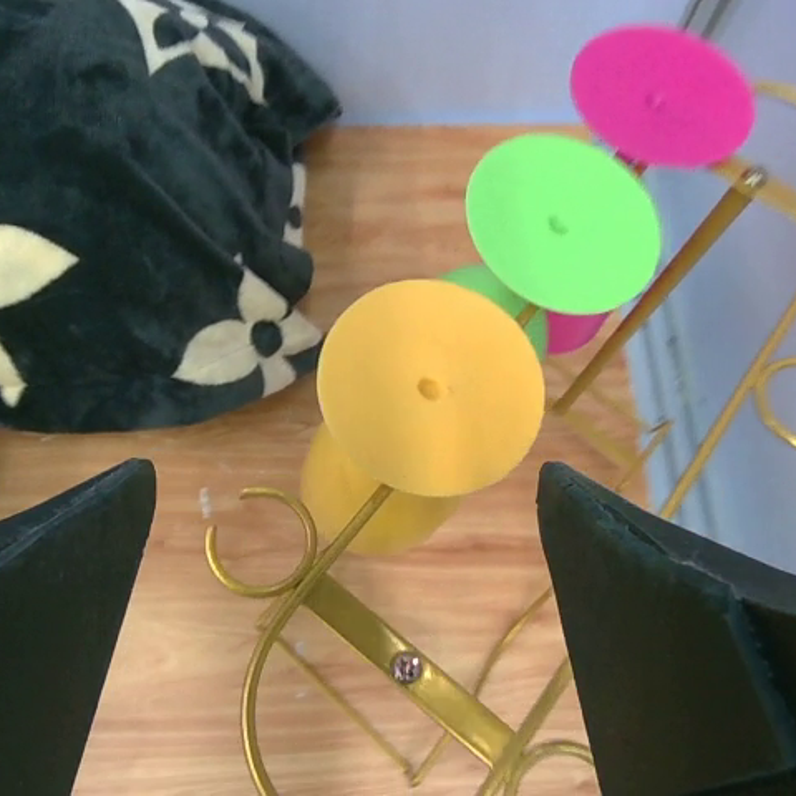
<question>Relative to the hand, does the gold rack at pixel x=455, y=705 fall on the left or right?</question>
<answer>right</answer>
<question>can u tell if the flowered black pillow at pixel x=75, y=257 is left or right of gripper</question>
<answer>left</answer>
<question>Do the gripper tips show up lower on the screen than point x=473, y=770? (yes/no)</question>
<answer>no</answer>
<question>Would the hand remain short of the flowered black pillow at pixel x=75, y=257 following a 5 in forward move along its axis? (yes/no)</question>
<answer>yes</answer>
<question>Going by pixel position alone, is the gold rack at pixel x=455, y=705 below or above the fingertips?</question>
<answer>below</answer>
